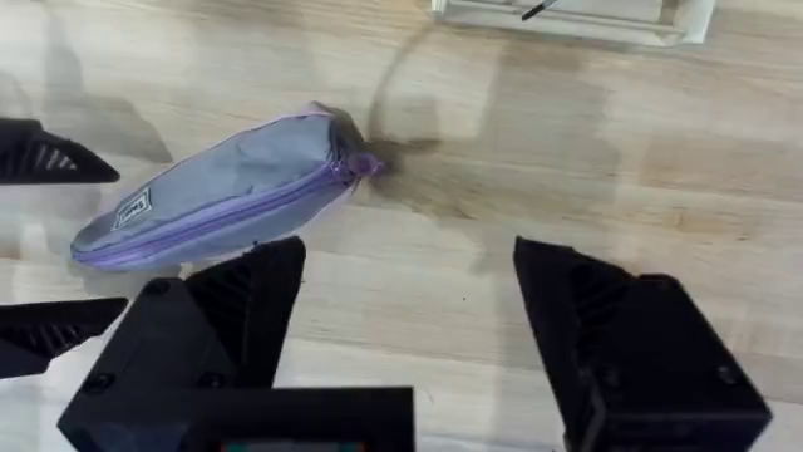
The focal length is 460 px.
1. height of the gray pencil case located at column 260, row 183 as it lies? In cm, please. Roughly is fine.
It's 8cm tall.
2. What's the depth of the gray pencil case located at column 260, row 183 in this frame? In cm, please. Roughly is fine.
32cm from the camera.
